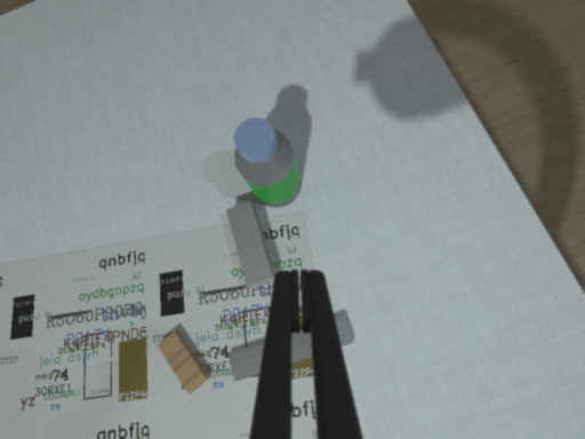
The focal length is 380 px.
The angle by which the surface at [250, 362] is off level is 0°.
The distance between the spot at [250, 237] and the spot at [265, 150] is 92 mm.
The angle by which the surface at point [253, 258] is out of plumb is 90°.
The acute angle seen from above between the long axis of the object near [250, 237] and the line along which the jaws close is 73°.
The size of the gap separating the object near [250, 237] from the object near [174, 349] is 74 mm.
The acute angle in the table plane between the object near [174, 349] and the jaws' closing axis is 51°.
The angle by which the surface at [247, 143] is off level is 0°.
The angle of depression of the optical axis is 72°.
